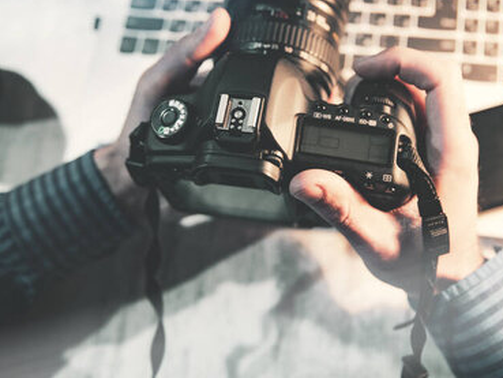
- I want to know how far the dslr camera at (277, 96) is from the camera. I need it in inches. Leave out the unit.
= 20.2
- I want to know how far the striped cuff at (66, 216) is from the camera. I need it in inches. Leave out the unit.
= 24.6
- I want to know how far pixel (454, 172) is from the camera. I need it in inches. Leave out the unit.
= 22.0
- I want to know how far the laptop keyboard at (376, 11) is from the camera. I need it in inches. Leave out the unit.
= 25.7
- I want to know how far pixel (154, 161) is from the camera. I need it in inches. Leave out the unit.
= 20.6
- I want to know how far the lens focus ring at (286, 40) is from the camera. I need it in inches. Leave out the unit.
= 22.4
